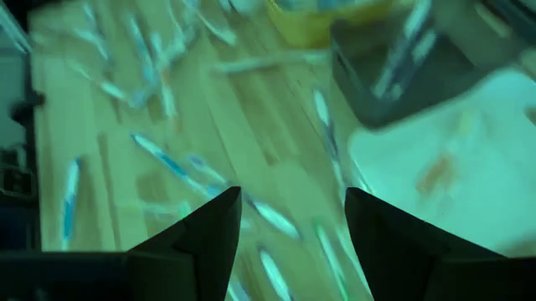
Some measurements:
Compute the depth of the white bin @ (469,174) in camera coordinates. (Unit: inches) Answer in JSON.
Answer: {"result_in": 12.3}
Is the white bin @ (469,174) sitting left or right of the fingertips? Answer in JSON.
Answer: {"result": "right"}
